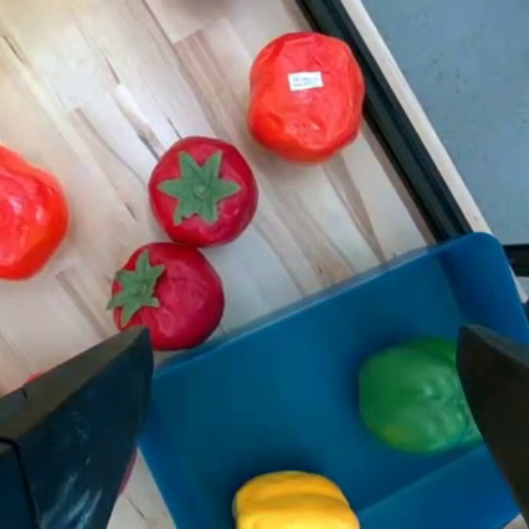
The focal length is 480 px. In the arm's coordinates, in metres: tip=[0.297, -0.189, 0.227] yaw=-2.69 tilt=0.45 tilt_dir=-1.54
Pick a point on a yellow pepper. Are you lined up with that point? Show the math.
Yellow pepper: at (293, 503)
Going straight down, the gripper lands at: (221, 313)
Offset right in the picture ≈ 0.044 m
Offset up in the picture ≈ -0.116 m
Picture right, in the arm's axes = (cos(yaw), sin(yaw)) = (cos(-2.69), sin(-2.69)) = (-0.900, -0.436)
Picture up, in the arm's axes = (-sin(yaw), cos(yaw)) = (0.436, -0.900)
Move = offset right × picture right + offset up × picture up = 0.044 × (-0.900, -0.436) + (-0.116) × (0.436, -0.900) = (-0.090, 0.085) m
Target = tip + move = (0.297, -0.189) + (-0.090, 0.085) = (0.207, -0.104) m
Distance to move = √((-0.090)² + 0.085²) = 0.124 m
Lined up (within 0.02 m)? 0.124 ≥ 0.02, so no
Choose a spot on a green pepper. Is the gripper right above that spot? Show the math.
Green pepper: at (418, 394)
Going straight down, the gripper lands at: (221, 313)
Offset right in the picture ≈ 0.116 m
Offset up in the picture ≈ -0.049 m
Picture right, in the arm's axes = (cos(yaw), sin(yaw)) = (cos(-2.69), sin(-2.69)) = (-0.900, -0.436)
Picture up, in the arm's axes = (-sin(yaw), cos(yaw)) = (0.436, -0.900)
Move = offset right × picture right + offset up × picture up = 0.116 × (-0.900, -0.436) + (-0.049) × (0.436, -0.900) = (-0.126, -0.006) m
Target = tip + move = (0.297, -0.189) + (-0.126, -0.006) = (0.171, -0.195) m
Distance to move = √((-0.126)² + (-0.006)²) = 0.126 m
Lined up (within 0.02 m)? 0.126 ≥ 0.02, so no
